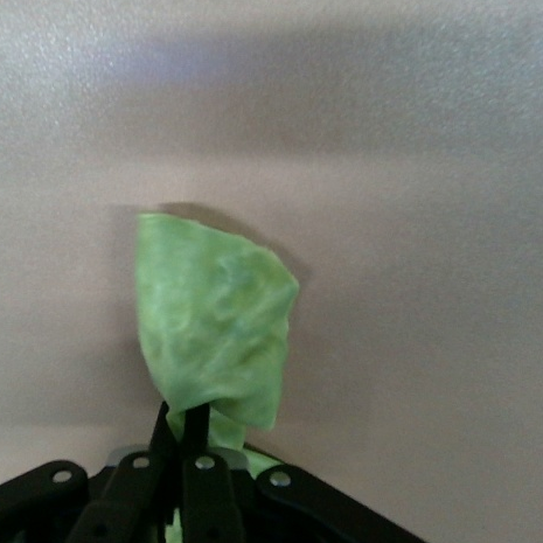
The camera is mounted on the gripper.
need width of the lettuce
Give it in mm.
48 mm
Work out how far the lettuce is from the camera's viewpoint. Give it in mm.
135 mm
